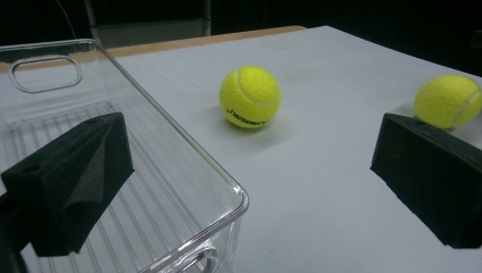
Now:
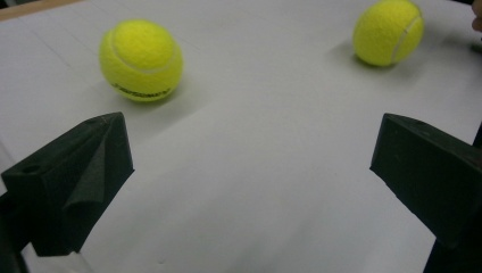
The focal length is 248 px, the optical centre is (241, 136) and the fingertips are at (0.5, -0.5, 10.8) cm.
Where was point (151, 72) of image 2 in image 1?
[262, 105]
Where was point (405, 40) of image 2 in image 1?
[466, 108]
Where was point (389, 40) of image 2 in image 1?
[451, 107]
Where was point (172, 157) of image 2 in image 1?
[269, 174]
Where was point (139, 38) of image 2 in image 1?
[258, 79]
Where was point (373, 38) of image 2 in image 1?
[436, 103]
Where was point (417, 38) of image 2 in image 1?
[477, 108]
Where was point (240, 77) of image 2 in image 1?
[317, 121]
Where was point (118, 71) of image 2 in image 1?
[239, 100]
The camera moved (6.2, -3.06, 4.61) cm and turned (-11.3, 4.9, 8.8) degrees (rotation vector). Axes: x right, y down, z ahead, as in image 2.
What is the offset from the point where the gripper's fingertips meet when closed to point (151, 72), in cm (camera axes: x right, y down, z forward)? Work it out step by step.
In image 1: (262, 105)
Lens distortion: small
With the camera's turn undone = (262, 105) rotated by (11.3, -4.9, -8.8) degrees = (232, 52)
Parallax in x = 232 - 151 = 81 px
Pixels from centre = 232 - 241 = -9 px
Depth = (focal length * move right - pixels from centre * move ahead) / parallax = (248 * 6.2 - (-9) * 4.61) / 81 = (1537.6 - (-41.49)) / 81 = 1579.09 / 81 = 19.5 cm
Right of the camera = (x - centre x) * depth / focal length = (151 - 241) * 19.5 / 248 = -7.1 cm
Down from the camera = (y - centre y) * depth / focal length = (72 - 136) * 19.5 / 248 = -5.0 cm
Offset = (right, down, depth) - fingertips = (-7.1, -5.0, 19.5) - (0.5, -0.5, 10.8) = (-7.6, -4.5, 8.7) cm
Would the fingertips close on that exact spot? no
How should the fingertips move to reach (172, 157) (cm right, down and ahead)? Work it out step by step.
In image 1: (269, 174)
Lens distortion: small
With the camera's turn undone = (269, 174) rotated by (11.3, -4.9, -8.8) degrees = (249, 122)
Parallax in x = 249 - 172 = 77 px
Pixels from centre = 249 - 241 = 8 px
Depth = (focal length * move right - pixels from centre * move ahead) / parallax = (248 * 6.2 - 8 * 4.61) / 77 = (1537.6 - 36.88) / 77 = 1500.72 / 77 = 19.5 cm
Right of the camera = (x - centre x) * depth / focal length = (172 - 241) * 19.5 / 248 = -5.4 cm
Down from the camera = (y - centre y) * depth / focal length = (157 - 136) * 19.5 / 248 = 1.7 cm
Offset = (right, down, depth) - fingertips = (-5.4, 1.7, 19.5) - (0.5, -0.5, 10.8) = (-5.9, 2.2, 8.7) cm
Would the fingertips close on that exact spot? no
